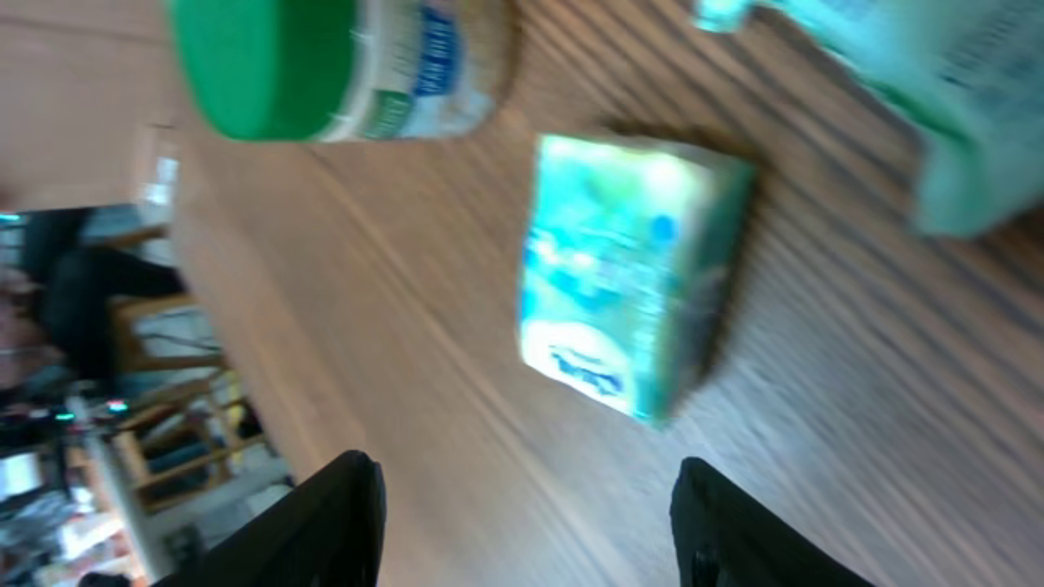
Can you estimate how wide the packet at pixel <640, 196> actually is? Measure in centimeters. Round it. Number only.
6
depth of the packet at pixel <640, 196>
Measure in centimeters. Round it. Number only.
13
